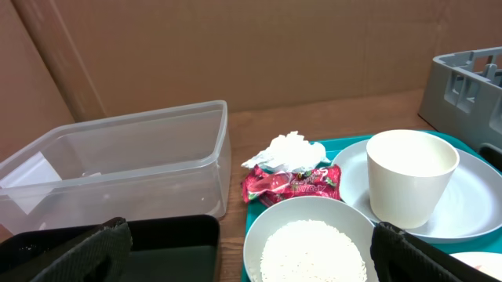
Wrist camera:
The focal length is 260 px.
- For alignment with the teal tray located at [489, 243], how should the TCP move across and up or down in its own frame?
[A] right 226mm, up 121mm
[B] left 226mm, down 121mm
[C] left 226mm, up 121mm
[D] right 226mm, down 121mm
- D
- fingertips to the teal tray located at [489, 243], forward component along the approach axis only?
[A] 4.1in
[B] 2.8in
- A
